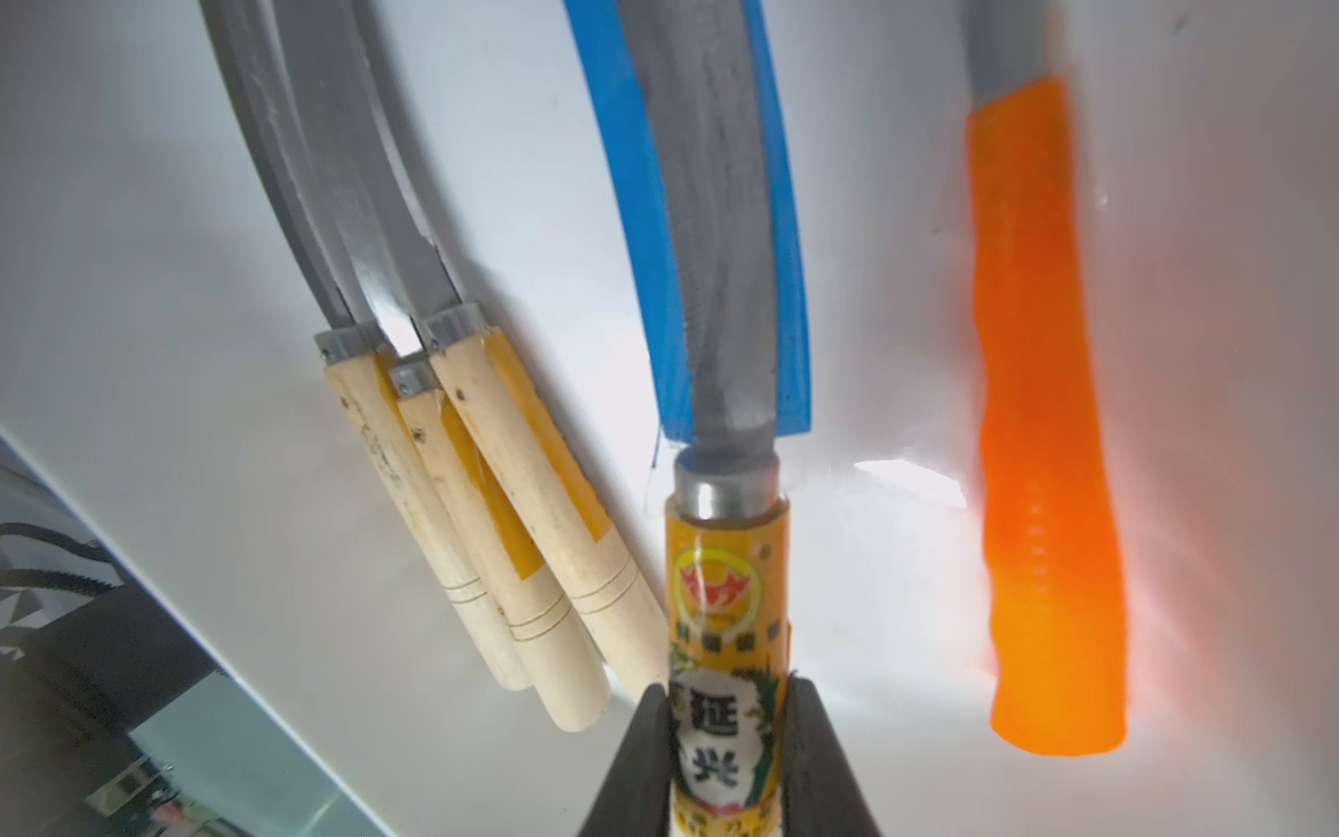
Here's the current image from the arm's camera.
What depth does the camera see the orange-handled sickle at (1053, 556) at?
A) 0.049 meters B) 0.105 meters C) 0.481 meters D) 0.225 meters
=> B) 0.105 meters
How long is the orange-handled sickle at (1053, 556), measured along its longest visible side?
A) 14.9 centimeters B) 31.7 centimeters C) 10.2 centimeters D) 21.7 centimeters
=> A) 14.9 centimeters
